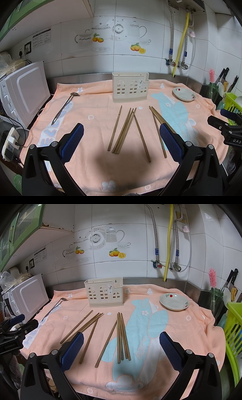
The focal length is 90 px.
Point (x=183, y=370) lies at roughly 4.3 cm from the camera.
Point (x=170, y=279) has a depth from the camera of 53.9 cm.
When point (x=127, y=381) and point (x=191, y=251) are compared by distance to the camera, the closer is point (x=127, y=381).
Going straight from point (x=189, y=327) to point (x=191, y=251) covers 51.7 cm.
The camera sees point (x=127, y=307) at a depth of 49.2 cm.
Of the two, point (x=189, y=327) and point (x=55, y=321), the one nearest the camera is point (x=189, y=327).
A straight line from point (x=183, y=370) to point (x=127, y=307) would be 45.2 cm long.
